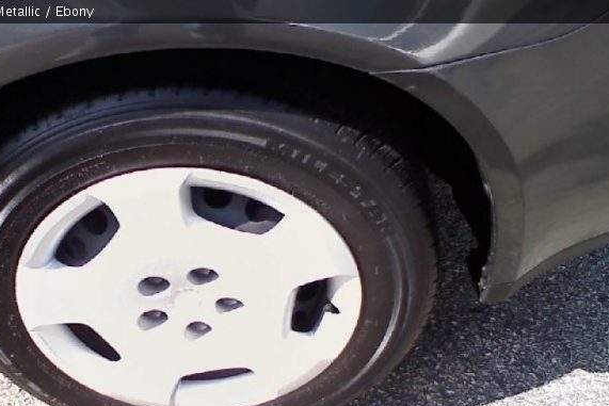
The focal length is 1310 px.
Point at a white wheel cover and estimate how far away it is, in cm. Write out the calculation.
Pixel: (189, 302)
Edges: (16, 282), (358, 305)
Size in pixels = sqrt((358 - 16)**2 + (305 - 282)**2) = 343 px
Physical size ~ 45.5 cm
Distance from the camera = focal length * physical size / size in pixels = 1310 * 45.5 / 343 = 173.8 cm
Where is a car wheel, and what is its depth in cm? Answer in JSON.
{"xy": [194, 263], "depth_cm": 169.5}
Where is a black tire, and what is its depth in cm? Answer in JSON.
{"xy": [224, 144], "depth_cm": 156.6}
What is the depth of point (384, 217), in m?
1.613
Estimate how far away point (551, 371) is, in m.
2.011
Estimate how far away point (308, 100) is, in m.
1.562
